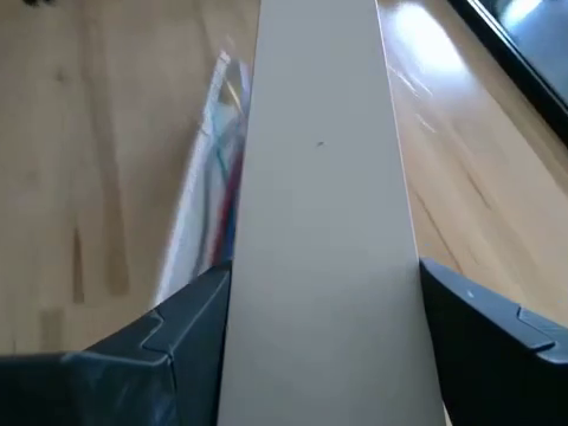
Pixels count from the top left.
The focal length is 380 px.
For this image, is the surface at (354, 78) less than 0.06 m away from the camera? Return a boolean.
false
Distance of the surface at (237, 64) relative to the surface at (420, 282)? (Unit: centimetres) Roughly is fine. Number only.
30
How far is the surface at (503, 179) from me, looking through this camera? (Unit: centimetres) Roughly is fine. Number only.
35
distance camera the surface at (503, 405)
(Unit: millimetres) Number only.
65
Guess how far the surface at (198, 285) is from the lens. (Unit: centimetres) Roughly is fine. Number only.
8
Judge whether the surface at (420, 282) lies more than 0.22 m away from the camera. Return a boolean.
false
